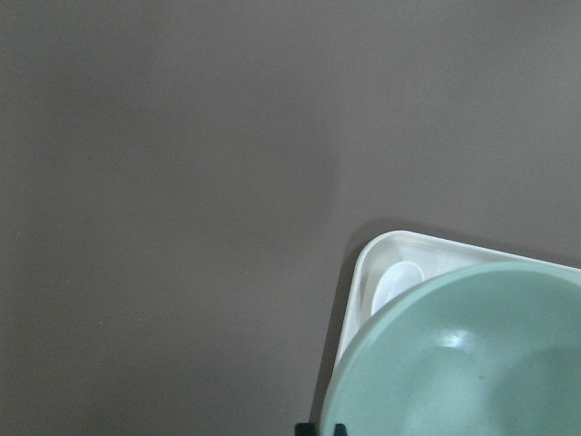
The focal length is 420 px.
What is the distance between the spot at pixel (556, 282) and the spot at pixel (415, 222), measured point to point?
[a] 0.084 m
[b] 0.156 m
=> [b]
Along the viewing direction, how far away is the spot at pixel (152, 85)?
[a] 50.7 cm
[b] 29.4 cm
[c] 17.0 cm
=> [b]
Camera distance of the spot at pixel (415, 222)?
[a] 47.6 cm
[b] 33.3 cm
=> [b]
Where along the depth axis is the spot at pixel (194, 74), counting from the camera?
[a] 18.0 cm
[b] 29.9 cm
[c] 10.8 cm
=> [b]
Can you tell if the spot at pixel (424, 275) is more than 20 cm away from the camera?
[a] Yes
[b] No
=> [a]
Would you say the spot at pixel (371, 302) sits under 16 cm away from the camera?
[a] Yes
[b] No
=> [b]
